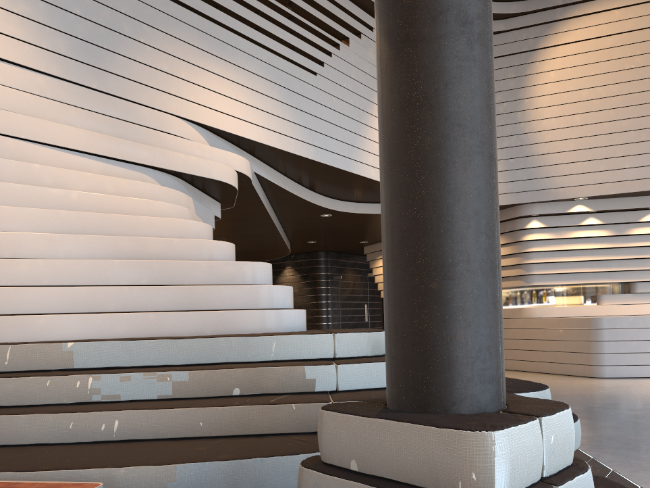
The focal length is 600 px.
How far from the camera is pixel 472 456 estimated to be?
1436mm

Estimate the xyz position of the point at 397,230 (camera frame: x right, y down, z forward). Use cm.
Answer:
(22, -4, 184)

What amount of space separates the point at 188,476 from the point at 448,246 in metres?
1.65

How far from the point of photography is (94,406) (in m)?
3.20

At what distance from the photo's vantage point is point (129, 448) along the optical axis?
2.91 m

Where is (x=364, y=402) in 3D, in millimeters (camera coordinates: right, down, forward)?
(133, 537, 1981)

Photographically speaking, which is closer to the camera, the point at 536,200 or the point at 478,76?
the point at 478,76

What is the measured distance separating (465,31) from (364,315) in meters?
12.8

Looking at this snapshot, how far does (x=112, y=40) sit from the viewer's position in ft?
16.7

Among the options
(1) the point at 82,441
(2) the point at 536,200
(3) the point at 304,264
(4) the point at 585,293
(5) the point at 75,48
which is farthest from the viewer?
(3) the point at 304,264

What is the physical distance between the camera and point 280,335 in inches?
147

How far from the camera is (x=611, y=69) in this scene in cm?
911

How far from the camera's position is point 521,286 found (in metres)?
10.5

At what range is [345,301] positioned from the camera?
14.9 m

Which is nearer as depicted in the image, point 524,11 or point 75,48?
point 75,48

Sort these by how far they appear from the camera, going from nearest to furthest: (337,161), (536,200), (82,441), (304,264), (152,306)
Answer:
(82,441) → (152,306) → (337,161) → (536,200) → (304,264)

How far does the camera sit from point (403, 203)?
1830 millimetres

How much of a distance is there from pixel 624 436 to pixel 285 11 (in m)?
5.61

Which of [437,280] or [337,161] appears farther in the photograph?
[337,161]

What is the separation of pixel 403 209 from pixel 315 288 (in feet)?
43.3

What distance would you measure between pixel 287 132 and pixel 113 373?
4104mm

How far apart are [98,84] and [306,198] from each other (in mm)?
4048

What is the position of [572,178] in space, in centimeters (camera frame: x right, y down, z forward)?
(372, -98, 915)
